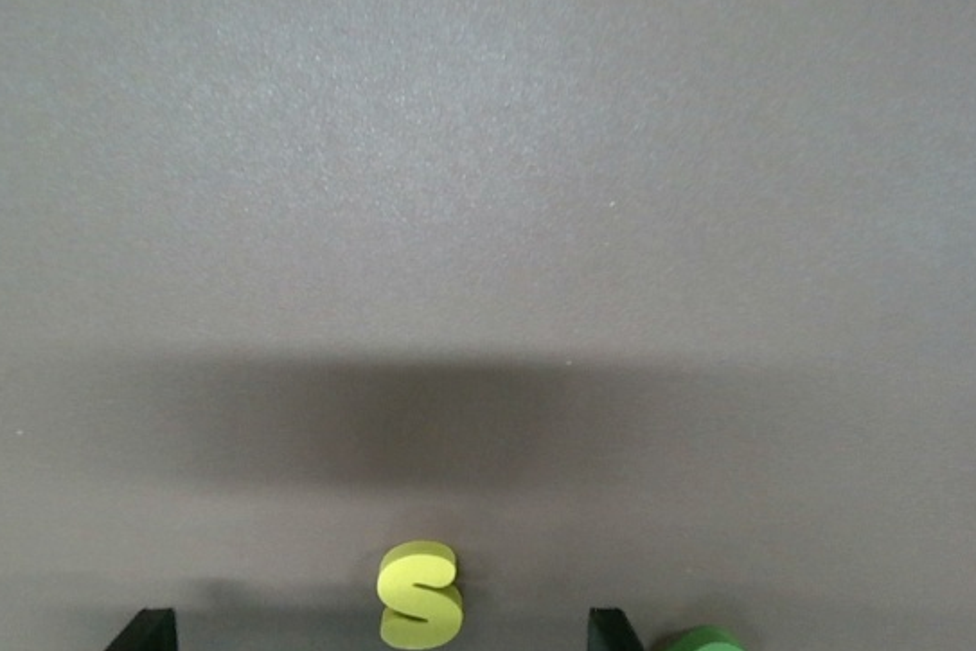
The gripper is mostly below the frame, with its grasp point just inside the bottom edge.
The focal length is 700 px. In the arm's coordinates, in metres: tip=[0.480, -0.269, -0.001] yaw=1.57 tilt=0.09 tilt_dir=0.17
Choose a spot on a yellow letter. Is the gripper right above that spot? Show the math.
Yellow letter: at (416, 572)
Spot straight below the gripper: (384, 621)
Gap right in the picture ≈ 0.008 m
Gap up in the picture ≈ 0.012 m
Picture right, in the arm's axes = (cos(yaw), sin(yaw)) = (cos(1.57), sin(1.57)) = (0.001, 1.000)
Picture up, in the arm's axes = (-sin(yaw), cos(yaw)) = (-1.000, 0.001)
Move = gap right * picture right + gap up * picture up = 0.008 * (0.001, 1.000) + 0.012 * (-1.000, 0.001) = (-0.012, 0.008) m
Goal = tip + move = (0.480, -0.269) + (-0.012, 0.008) = (0.468, -0.261) m
Length of the move = sqrt((-0.012)^2 + 0.008^2) = 0.014 m
Lined up (within 0.02 m)? 0.014 < 0.02, so yes
